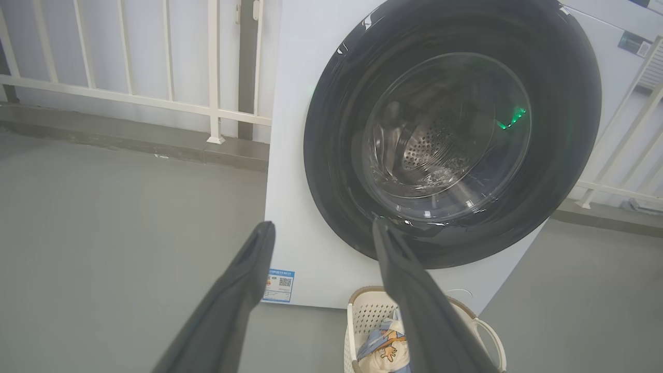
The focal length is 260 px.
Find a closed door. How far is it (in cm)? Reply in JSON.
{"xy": [336, 129], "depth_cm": 39.8}
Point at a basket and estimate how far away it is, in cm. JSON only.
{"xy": [362, 311], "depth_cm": 57.7}
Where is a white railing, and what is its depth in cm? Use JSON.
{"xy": [212, 68], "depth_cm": 111.6}
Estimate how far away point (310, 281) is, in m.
0.585
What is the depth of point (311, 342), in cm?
57.7
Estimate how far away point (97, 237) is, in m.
0.716
